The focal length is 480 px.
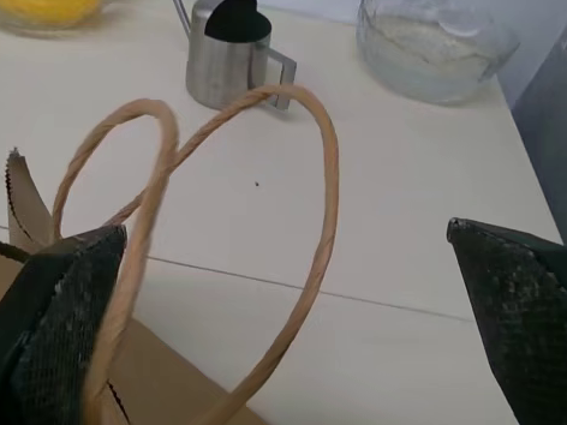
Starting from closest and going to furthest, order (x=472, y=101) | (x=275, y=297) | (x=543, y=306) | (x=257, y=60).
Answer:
1. (x=543, y=306)
2. (x=275, y=297)
3. (x=257, y=60)
4. (x=472, y=101)

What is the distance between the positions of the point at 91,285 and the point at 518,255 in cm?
7.2

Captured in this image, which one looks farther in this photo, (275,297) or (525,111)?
(525,111)

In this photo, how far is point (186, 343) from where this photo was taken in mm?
280

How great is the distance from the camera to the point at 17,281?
0.069 meters

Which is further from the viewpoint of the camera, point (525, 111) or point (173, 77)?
point (525, 111)

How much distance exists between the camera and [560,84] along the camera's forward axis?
0.599 meters

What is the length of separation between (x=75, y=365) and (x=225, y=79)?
1.221 feet

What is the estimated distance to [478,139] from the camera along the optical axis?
495 millimetres

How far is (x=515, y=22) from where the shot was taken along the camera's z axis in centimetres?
59.2

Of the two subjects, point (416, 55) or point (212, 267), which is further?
point (416, 55)

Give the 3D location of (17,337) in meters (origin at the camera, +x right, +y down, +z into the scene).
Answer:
(-0.035, 0.016, 0.059)

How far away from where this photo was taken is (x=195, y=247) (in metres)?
0.329

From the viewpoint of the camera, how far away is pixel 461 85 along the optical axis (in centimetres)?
50.4

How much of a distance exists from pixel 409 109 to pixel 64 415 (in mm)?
488

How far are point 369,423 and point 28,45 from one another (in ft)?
1.473

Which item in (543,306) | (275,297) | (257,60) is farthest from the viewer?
(257,60)

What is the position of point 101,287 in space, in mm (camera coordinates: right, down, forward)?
(-34, 14, 86)

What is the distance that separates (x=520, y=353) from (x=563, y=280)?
15 millimetres

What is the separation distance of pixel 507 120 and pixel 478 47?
91 millimetres

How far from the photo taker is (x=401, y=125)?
48.4cm

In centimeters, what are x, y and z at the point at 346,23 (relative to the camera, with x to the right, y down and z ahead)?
(8.0, -24.2, 60.4)

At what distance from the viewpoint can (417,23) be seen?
1.830ft
